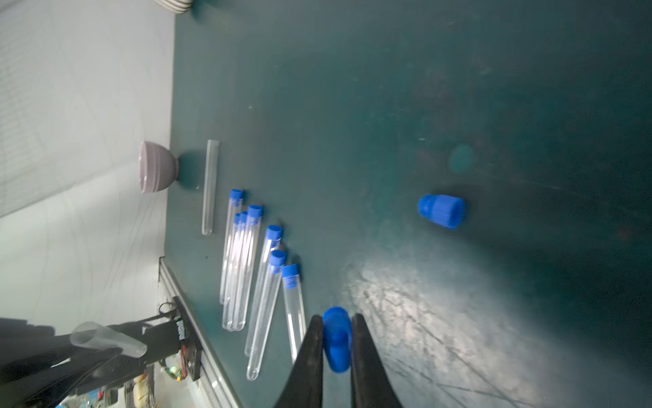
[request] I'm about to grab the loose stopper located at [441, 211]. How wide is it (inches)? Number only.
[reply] 0.6
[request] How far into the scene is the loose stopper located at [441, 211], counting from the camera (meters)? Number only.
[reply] 0.120
